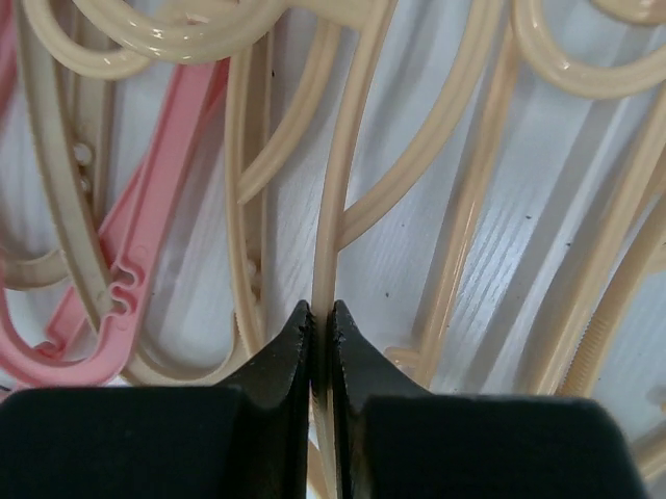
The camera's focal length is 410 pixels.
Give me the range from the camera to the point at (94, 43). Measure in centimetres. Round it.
17 cm
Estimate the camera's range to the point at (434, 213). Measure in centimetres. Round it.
18 cm
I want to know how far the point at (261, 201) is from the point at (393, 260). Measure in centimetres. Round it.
6 cm
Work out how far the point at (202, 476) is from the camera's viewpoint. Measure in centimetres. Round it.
3 cm
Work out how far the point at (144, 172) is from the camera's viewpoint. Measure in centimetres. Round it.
17 cm
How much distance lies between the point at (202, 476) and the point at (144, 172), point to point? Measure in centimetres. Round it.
16 cm
